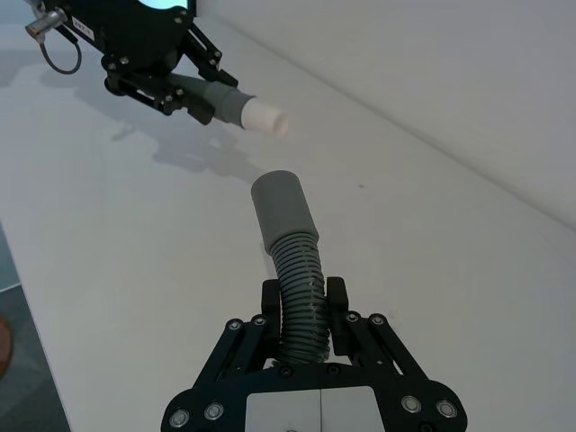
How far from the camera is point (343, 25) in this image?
0.53 meters

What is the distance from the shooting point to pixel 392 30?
19.03 inches

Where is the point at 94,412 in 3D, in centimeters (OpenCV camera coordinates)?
(-11.1, 11.1, 19.8)

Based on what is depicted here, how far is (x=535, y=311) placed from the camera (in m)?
0.28

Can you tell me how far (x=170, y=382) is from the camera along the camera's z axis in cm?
21.6

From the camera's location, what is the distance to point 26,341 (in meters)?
1.11

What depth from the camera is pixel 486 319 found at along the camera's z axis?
27.6cm

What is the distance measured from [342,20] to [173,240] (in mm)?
431

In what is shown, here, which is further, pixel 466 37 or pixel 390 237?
pixel 466 37

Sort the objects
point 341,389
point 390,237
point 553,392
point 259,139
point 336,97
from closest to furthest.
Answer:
point 341,389 < point 553,392 < point 390,237 < point 259,139 < point 336,97

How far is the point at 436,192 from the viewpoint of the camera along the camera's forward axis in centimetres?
39.0

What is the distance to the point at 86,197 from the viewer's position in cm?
31.8

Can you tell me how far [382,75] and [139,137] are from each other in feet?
1.18

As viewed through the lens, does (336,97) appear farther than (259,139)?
Yes

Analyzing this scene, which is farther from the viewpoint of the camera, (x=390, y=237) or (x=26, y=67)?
(x=26, y=67)

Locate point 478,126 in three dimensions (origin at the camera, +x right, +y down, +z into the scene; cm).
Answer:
(24.4, -11.6, 45.4)

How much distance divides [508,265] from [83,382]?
34.2cm

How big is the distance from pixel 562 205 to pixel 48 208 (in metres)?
0.54

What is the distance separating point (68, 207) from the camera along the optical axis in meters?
0.31

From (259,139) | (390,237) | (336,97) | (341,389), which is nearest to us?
(341,389)

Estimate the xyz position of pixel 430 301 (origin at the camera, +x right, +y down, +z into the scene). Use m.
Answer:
(0.113, 0.069, 0.283)

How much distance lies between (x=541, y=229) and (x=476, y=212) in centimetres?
6.5

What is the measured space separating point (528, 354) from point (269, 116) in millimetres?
259
